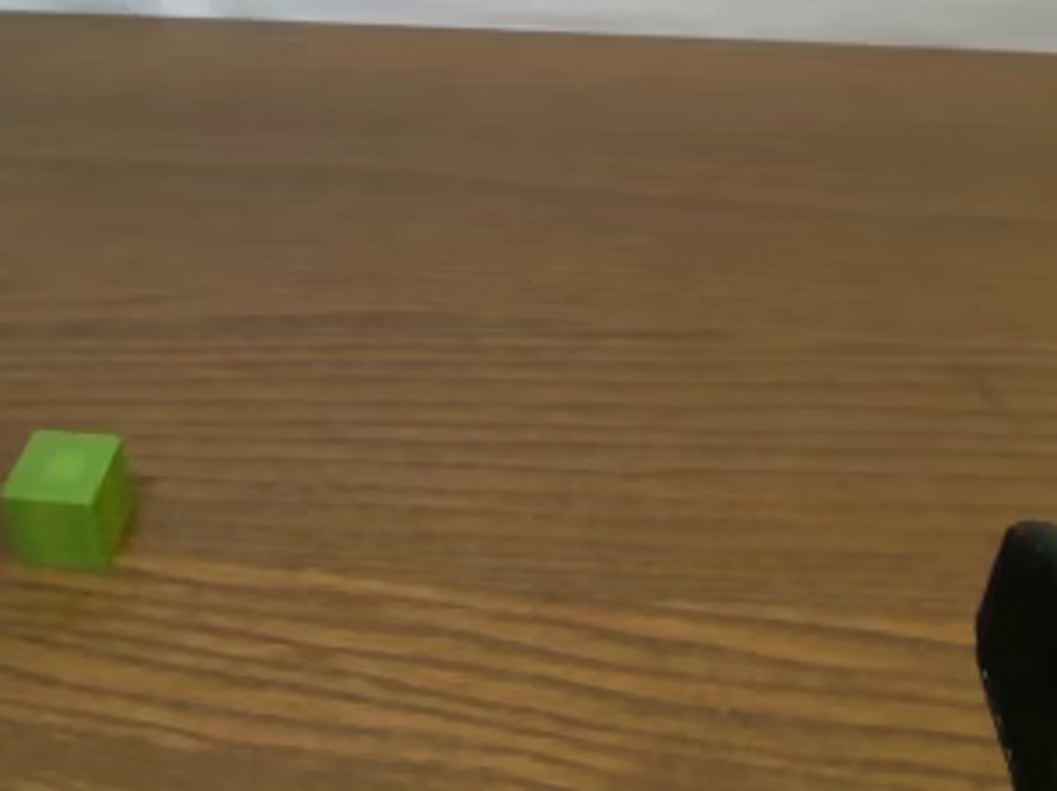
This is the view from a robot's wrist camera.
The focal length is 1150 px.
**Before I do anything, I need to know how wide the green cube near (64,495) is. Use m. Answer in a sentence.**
In reality, the green cube near (64,495) is 0.035 m wide.

